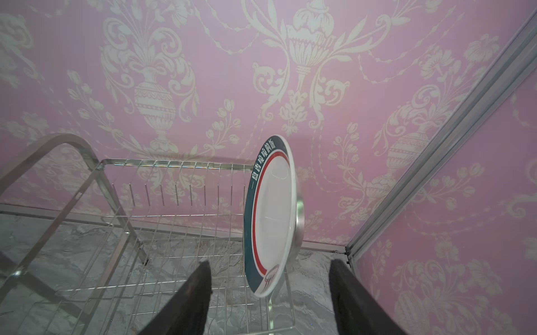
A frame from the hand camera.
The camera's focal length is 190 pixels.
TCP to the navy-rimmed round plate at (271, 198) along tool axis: 17.8 centimeters
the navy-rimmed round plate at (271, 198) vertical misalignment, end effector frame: Down 9.0 centimeters
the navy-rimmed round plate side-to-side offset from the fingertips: Right 0.5 centimeters
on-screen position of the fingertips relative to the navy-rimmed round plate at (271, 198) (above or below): Below
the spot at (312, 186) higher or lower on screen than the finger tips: Higher
